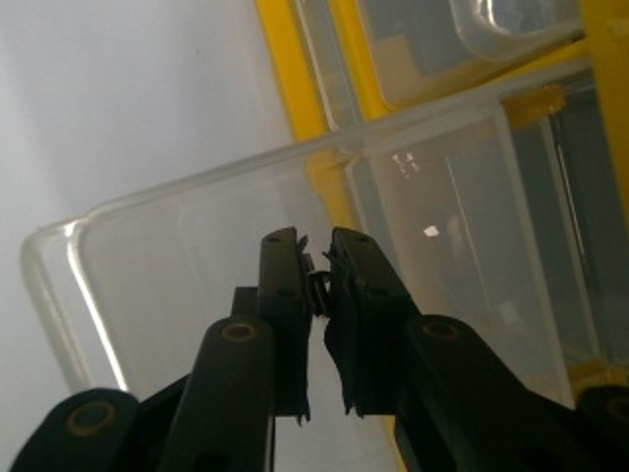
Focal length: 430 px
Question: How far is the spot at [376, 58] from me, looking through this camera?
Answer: Looking through the camera, the spot at [376, 58] is about 13.9 cm away.

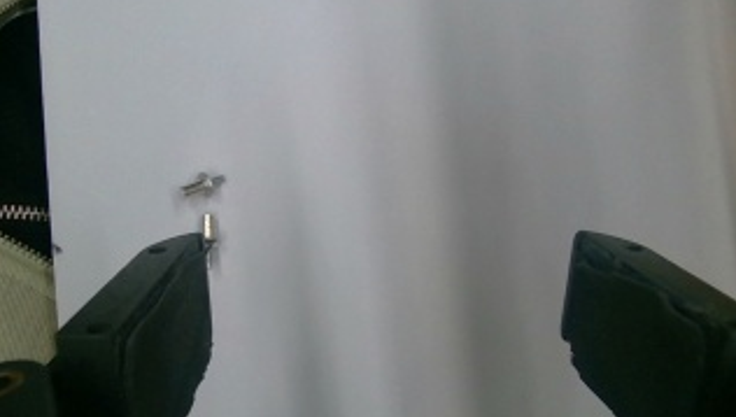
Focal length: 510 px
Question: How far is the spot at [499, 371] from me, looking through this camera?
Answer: Looking through the camera, the spot at [499, 371] is about 19.4 cm away.

